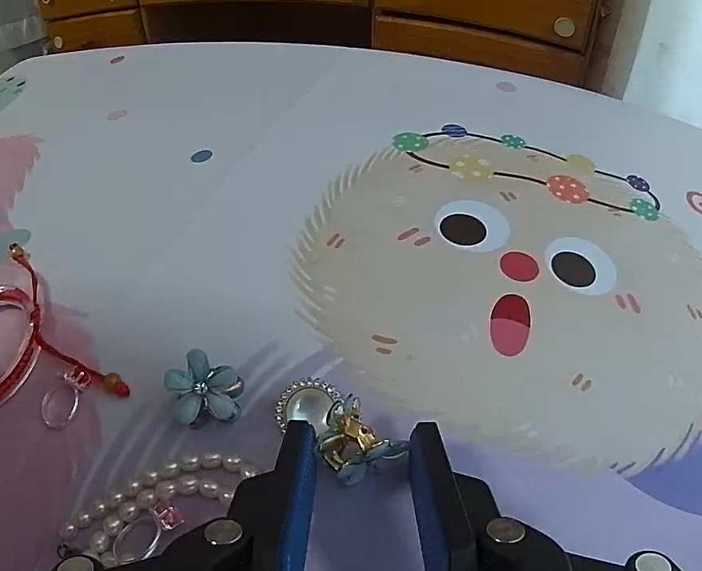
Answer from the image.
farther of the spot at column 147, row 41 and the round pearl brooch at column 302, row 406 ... spot at column 147, row 41
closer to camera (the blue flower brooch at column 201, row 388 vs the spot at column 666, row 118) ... blue flower brooch at column 201, row 388
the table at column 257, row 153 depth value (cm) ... 22.7
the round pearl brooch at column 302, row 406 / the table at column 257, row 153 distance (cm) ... 13.7
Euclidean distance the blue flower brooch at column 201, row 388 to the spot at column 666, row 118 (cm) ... 31.7
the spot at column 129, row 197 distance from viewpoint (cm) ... 20.9
